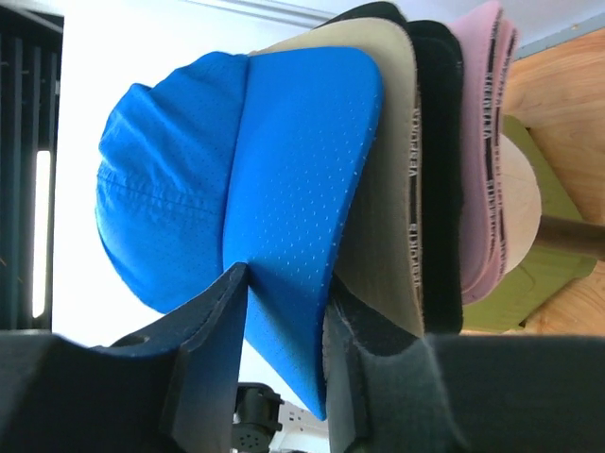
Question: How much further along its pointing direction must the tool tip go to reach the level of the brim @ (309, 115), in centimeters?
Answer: roughly 3.7 cm

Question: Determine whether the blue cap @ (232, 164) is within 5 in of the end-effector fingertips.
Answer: yes

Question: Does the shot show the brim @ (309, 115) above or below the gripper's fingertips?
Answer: above

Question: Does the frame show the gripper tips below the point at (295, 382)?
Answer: no

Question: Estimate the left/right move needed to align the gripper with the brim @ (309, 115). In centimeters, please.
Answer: right: 1.0 cm

